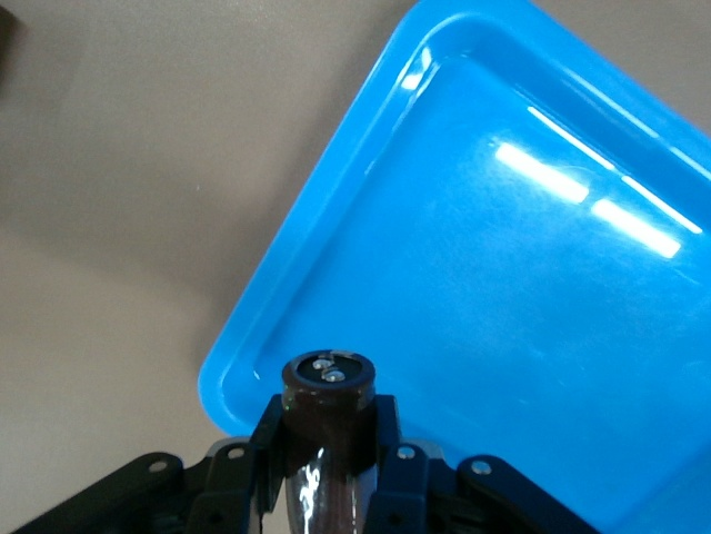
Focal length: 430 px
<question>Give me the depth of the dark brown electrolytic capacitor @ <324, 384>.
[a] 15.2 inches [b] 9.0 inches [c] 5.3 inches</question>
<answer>c</answer>
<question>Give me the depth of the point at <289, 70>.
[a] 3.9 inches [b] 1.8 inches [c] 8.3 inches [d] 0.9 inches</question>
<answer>c</answer>
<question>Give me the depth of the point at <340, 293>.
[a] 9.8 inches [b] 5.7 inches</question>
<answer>a</answer>
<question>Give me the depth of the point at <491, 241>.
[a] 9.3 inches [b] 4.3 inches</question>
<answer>a</answer>
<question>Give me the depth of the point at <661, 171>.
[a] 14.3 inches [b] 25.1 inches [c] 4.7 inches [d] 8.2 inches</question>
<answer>d</answer>
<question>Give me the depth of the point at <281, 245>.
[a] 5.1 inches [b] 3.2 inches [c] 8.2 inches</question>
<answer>c</answer>
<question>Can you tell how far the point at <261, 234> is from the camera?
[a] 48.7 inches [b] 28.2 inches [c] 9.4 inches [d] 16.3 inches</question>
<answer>c</answer>
